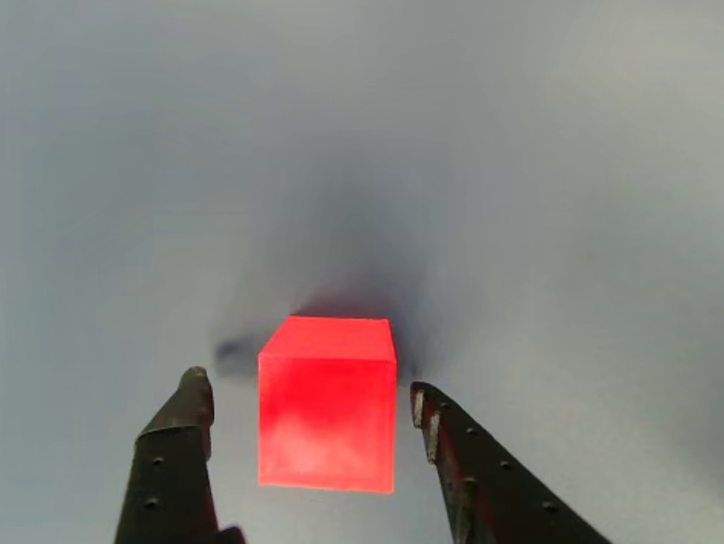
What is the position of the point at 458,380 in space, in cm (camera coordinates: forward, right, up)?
(15.8, 3.8, -4.3)

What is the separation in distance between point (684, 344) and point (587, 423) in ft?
0.160

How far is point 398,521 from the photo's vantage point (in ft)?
0.535

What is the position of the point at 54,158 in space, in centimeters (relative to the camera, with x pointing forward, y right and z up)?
(13.6, -12.0, 4.4)

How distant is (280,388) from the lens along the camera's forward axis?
109 mm

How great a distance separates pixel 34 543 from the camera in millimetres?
164

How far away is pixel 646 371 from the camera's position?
0.159 meters

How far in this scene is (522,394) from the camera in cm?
15.9

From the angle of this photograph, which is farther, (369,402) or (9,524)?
(9,524)

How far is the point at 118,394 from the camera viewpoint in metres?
0.154

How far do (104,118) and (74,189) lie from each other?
0.030 metres

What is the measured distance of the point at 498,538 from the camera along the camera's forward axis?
7.3 cm

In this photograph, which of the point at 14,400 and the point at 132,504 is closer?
the point at 132,504

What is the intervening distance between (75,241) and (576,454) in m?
0.218

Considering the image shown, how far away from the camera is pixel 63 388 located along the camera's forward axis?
0.501ft

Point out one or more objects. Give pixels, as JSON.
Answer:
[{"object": "grey table", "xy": [548, 104]}]

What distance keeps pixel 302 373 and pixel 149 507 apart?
4.5cm
